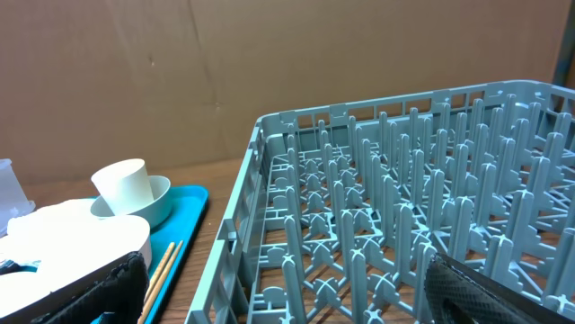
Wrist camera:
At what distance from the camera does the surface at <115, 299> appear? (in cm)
about 7.9cm

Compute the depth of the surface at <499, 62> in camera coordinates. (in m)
about 0.542m

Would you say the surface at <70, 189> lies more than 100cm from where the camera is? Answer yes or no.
no

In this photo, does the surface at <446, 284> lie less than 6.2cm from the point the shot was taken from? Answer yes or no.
no

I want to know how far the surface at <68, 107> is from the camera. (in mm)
about 609mm

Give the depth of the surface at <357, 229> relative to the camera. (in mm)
about 375mm

